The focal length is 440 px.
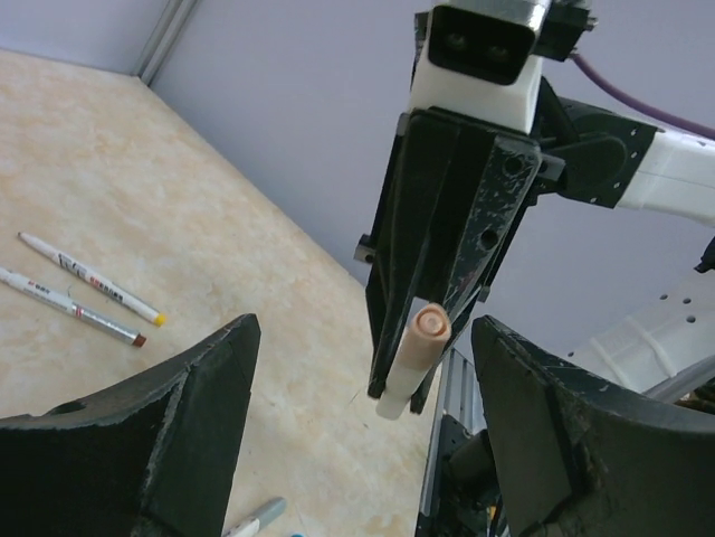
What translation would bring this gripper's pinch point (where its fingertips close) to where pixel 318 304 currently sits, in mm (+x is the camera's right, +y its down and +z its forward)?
(-61, 29, 442)

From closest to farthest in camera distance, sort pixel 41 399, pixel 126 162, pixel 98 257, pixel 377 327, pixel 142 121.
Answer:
1. pixel 377 327
2. pixel 41 399
3. pixel 98 257
4. pixel 126 162
5. pixel 142 121

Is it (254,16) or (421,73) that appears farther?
(254,16)

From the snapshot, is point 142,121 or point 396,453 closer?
point 396,453

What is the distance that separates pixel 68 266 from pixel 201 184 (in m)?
0.290

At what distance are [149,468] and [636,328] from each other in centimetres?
44.1

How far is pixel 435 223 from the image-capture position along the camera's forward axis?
0.213m

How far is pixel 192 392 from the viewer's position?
0.307ft

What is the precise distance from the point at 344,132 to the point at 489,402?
66.4 centimetres

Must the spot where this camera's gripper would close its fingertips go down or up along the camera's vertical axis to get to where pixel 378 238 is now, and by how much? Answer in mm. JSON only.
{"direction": "up", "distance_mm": 36}

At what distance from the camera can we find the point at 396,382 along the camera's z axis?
16.9 centimetres

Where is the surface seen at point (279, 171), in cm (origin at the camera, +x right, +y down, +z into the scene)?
(-14.8, -17.3, 77.4)

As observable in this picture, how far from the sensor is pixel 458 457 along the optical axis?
1.594ft

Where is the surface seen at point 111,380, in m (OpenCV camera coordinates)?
(-0.182, 0.080, 0.312)

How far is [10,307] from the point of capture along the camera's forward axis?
301 millimetres

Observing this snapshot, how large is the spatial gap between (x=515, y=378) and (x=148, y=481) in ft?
0.262

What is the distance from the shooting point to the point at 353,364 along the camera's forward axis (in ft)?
1.779

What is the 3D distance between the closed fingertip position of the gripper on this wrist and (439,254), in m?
0.079

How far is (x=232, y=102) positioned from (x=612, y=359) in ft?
2.276

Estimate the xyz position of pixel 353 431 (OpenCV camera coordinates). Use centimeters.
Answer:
(-1.0, 16.8, 45.1)

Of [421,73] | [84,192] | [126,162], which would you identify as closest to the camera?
[421,73]

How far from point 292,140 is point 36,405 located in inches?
22.86

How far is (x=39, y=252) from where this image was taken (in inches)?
13.77

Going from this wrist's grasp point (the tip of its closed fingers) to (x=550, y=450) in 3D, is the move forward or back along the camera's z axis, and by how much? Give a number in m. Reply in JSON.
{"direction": "back", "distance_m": 0.064}

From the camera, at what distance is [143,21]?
709mm

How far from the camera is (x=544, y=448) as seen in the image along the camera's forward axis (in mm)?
87

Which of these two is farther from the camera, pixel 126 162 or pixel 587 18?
pixel 126 162
